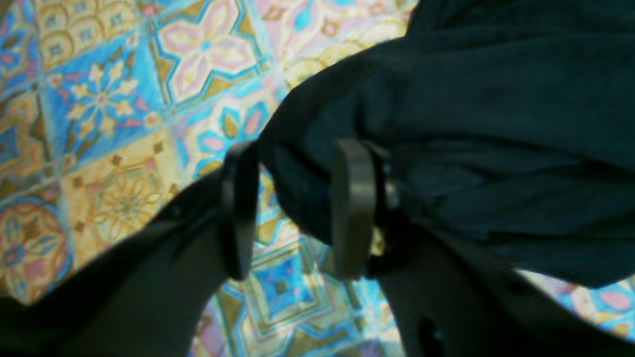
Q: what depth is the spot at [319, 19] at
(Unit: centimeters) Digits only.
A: 23.3
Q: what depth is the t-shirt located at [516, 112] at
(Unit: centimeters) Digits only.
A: 18.8
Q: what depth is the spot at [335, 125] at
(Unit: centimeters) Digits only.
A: 18.8
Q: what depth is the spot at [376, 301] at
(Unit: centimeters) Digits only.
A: 18.8
